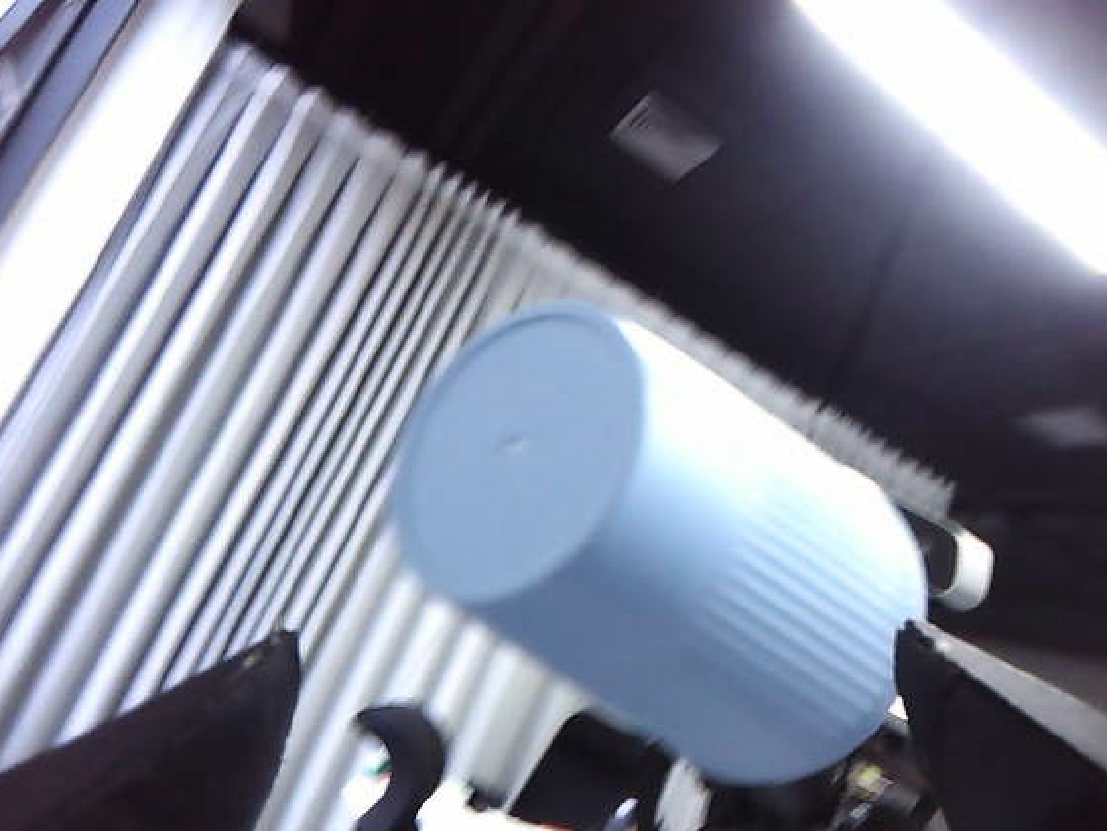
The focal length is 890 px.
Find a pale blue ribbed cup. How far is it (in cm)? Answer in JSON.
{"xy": [627, 550], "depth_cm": 13.8}
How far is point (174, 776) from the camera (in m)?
0.098
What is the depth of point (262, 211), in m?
2.739
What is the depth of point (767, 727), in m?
0.149
